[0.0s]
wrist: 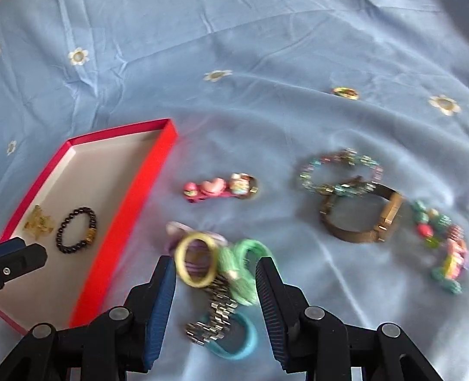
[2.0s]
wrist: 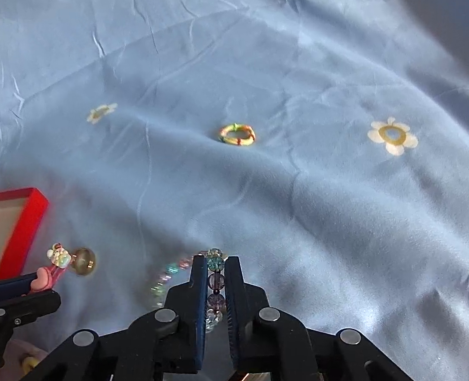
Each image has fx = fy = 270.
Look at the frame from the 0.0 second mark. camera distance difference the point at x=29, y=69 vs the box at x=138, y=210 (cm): 21
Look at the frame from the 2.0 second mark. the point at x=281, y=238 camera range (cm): 16
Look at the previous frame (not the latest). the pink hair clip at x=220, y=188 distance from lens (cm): 24
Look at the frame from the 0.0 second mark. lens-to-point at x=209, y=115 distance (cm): 32
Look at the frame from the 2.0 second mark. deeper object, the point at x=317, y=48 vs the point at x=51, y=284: point at x=317, y=48
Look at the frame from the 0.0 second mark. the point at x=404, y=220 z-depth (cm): 17
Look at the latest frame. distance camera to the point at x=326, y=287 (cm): 14
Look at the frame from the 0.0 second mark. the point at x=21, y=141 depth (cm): 52
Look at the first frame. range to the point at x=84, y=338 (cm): 6
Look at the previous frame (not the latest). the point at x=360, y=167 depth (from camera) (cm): 22
